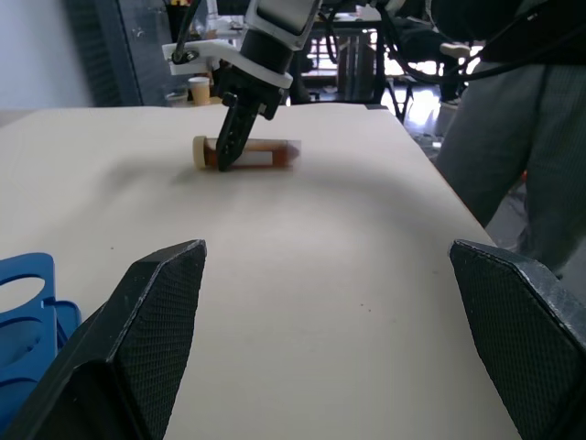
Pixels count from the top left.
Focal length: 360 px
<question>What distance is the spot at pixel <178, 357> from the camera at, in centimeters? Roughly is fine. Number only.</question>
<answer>8</answer>
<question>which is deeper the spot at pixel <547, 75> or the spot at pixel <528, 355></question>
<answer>spot at pixel <547, 75></answer>
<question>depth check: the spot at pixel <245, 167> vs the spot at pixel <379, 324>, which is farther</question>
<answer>spot at pixel <245, 167></answer>
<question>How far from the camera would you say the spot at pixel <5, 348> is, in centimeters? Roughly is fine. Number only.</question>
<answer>14</answer>
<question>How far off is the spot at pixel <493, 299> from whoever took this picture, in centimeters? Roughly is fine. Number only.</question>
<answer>8</answer>
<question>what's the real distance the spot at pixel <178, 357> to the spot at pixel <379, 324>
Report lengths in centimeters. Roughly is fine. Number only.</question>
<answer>15</answer>
